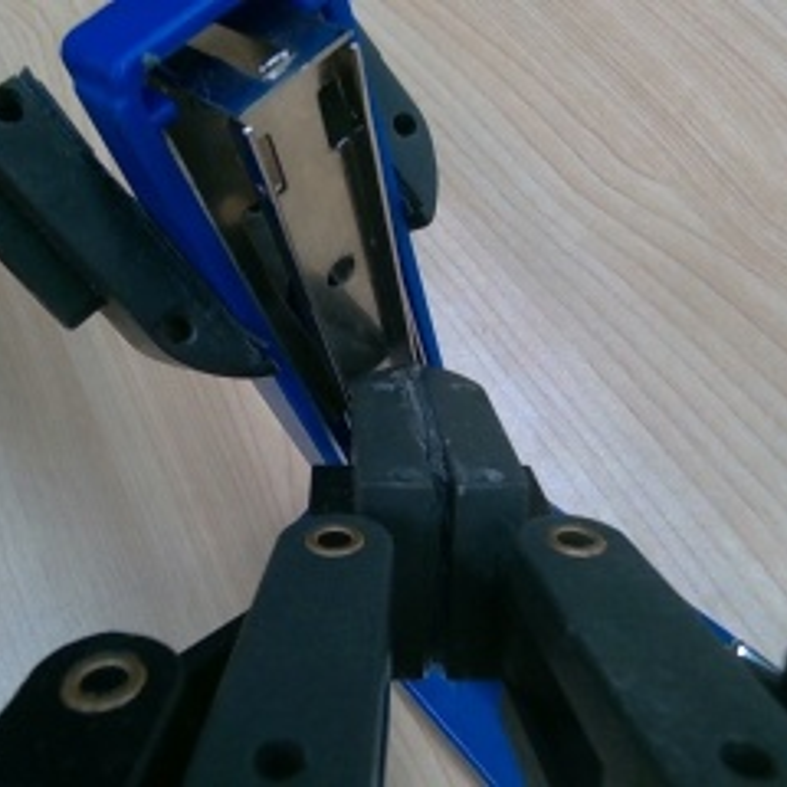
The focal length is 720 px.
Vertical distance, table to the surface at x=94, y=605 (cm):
0.0
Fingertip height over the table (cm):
6.6
